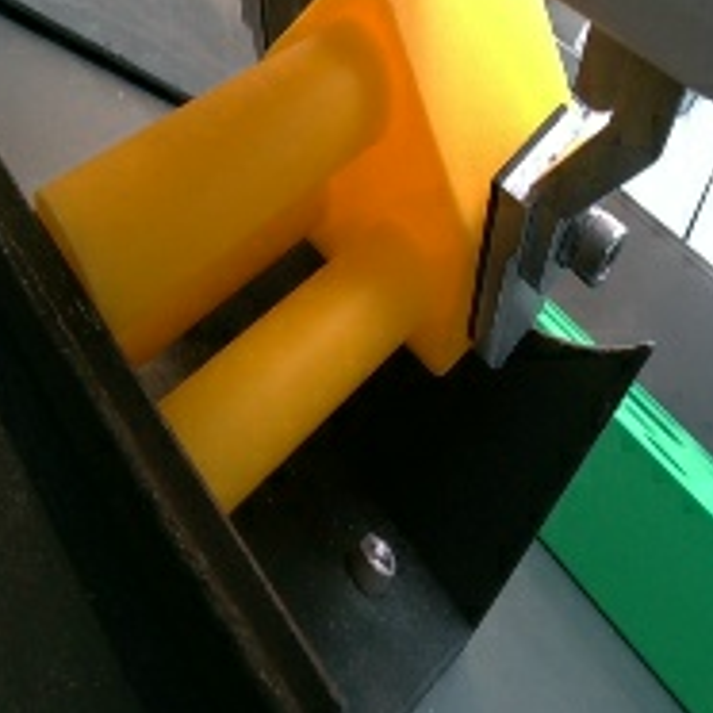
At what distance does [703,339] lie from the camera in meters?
0.512

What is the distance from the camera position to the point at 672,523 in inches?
8.85

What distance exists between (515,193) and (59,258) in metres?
0.074

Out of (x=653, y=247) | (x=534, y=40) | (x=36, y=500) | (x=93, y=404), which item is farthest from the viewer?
(x=653, y=247)

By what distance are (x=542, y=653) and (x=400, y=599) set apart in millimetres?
69

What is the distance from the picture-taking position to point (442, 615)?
0.489 feet

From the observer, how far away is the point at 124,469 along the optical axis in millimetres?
74

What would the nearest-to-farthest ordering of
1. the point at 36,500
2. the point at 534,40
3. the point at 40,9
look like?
the point at 36,500 → the point at 534,40 → the point at 40,9

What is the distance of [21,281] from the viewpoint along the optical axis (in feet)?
0.271

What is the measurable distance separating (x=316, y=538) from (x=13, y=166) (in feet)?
0.428

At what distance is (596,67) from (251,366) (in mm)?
73

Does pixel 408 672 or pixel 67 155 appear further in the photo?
pixel 67 155

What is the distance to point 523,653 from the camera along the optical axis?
0.178m

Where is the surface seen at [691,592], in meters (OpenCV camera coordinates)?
(0.125, 0.066, 0.221)

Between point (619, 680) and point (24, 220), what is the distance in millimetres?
207

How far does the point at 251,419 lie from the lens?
0.108m

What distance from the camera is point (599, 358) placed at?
138mm

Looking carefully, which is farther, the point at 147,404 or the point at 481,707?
the point at 481,707

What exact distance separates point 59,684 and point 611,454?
0.207 m

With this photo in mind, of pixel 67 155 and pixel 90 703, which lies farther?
pixel 67 155

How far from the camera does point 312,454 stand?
0.163m

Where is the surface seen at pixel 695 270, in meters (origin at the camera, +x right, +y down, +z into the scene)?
(0.302, -0.058, 0.523)

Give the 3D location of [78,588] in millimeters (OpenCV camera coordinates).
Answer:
(-46, 29, 99)
